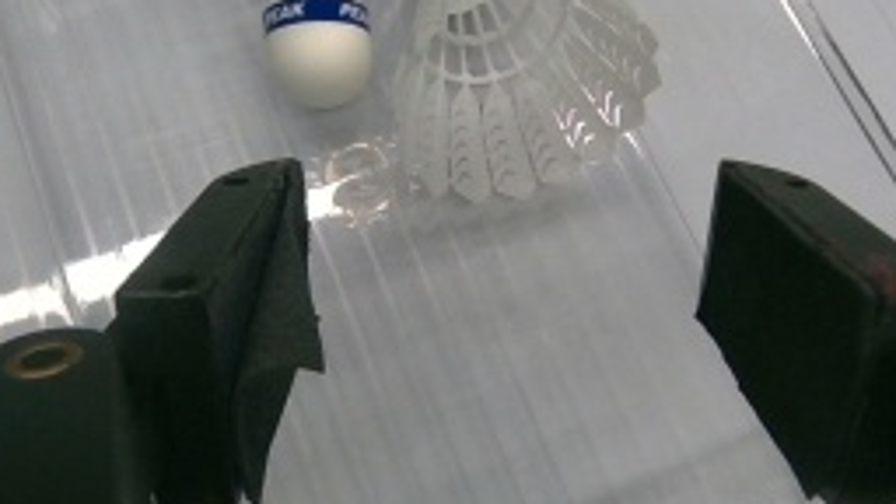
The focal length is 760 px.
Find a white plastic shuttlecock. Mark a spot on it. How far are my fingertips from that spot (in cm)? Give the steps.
Where the fingertips would meet: at (503, 234), depth ≈ 10.8 cm
White plastic shuttlecock: at (526, 75), depth ≈ 20.1 cm
Ahead = object depth - fingertip depth = 20.1 - 10.8 = 9.3 cm
Right of the fingertips ≈ 1.0 cm
Down from the fingertips ≈ -4.6 cm
Straight-line distance = √(ahead² + right² + down²) = √(9.3² + 1.0² + (-4.6)²) = 10.4 cm
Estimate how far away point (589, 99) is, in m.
0.193
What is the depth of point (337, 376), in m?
0.182
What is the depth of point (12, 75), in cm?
19.5
